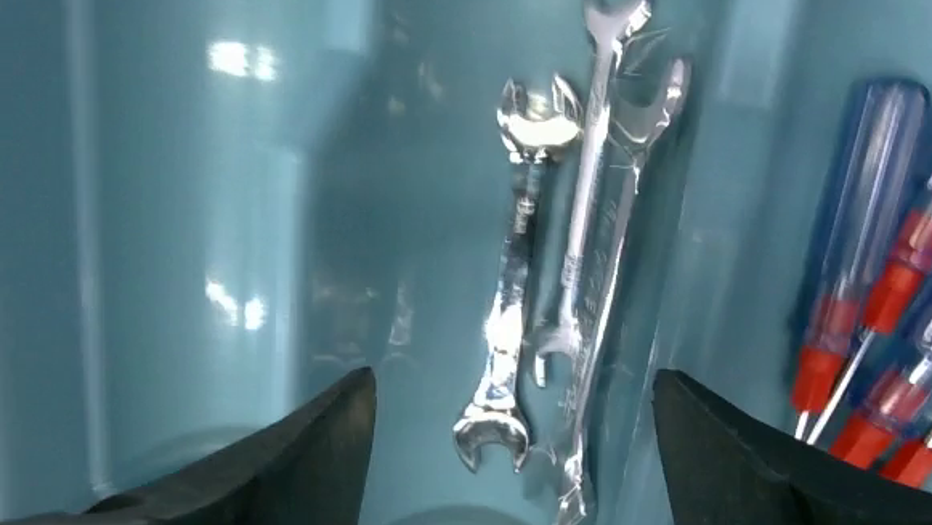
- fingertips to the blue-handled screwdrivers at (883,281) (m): 0.125
